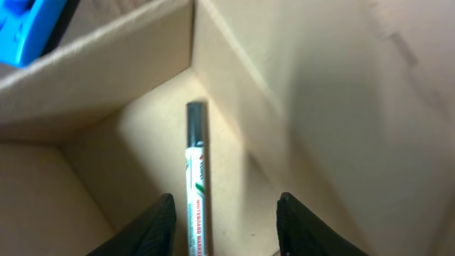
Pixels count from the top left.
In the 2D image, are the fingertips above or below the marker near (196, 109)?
The fingertips appear below the marker near (196, 109) in the 2D image.
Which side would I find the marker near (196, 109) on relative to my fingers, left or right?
That's left.
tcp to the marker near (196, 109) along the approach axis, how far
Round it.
12 centimetres or so.
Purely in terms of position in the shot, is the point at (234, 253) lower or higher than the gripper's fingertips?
The point at (234, 253) is lower in the shot.
